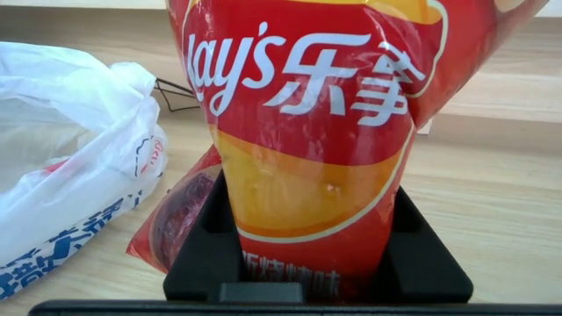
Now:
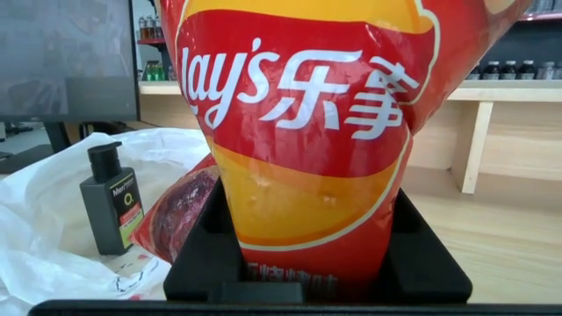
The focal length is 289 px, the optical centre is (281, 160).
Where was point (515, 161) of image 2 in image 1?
[475, 93]
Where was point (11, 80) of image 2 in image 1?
out of view
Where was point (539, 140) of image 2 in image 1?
[503, 66]
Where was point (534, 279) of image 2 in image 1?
[502, 227]
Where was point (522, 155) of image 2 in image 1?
[483, 86]
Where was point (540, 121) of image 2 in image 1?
[508, 43]
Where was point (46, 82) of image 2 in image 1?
out of view
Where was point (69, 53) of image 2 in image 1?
out of view
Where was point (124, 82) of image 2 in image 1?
out of view
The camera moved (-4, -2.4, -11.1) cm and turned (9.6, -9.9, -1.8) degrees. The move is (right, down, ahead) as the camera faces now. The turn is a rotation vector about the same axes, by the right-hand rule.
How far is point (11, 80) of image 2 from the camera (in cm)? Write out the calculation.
Match in image 1: out of view, so can't triangulate
Depth by eye ≈ 68.3 cm
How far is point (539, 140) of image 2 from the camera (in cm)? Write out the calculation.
Match in image 1: (503, 66)
Lens distortion: small
Corrected for the turn = (503, 66) rotated by (-9.6, 9.9, 1.8) degrees = (586, 115)
Parallax in x = 586 - 539 = 47 px
Pixels from centre = 586 - 281 = 305 px
Depth = (focal length * move right - pixels from centre * move ahead) / parallax = (289 * (-4) - 305 * (-11.1)) / 47 = (-1156 - (-3385.5)) / 47 = 2229.5 / 47 = 47.4 cm
